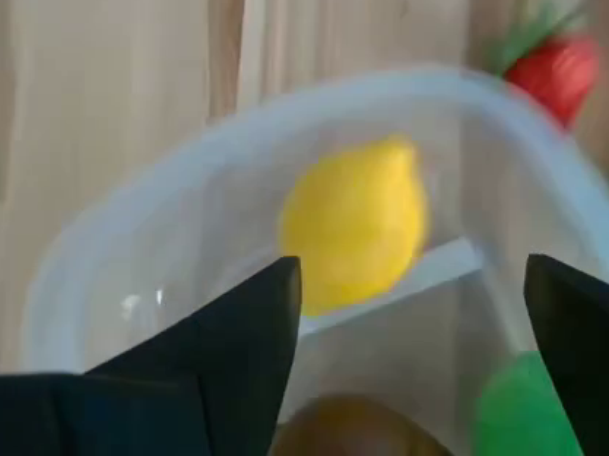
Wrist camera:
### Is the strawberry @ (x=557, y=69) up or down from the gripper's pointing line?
Up.

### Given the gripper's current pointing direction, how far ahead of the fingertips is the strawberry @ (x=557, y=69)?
58mm.

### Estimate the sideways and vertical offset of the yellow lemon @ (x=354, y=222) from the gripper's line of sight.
Left 16mm and up 3mm.

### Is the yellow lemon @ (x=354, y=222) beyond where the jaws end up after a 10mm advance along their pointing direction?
Yes.

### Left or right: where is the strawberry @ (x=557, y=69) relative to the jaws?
Right.

